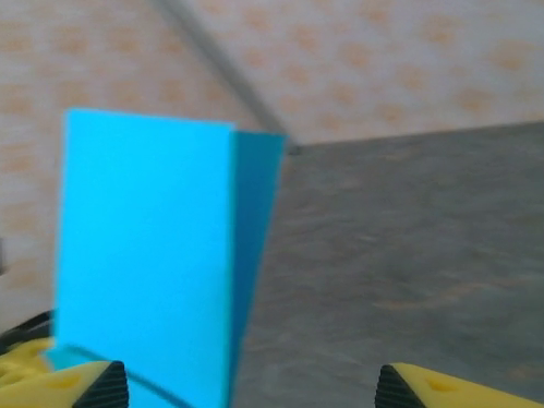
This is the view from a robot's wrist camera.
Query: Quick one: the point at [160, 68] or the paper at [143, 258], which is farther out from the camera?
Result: As for the paper at [143, 258] and the point at [160, 68], the farther away is the point at [160, 68].
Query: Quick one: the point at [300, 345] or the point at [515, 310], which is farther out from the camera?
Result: As for the point at [515, 310] and the point at [300, 345], the farther away is the point at [300, 345].
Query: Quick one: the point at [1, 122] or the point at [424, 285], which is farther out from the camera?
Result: As for the point at [424, 285] and the point at [1, 122], the farther away is the point at [1, 122].
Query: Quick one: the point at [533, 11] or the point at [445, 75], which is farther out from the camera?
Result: As for the point at [445, 75] and the point at [533, 11], the farther away is the point at [445, 75].
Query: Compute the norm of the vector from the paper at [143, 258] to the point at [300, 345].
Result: The distance of the paper at [143, 258] from the point at [300, 345] is about 49 centimetres.
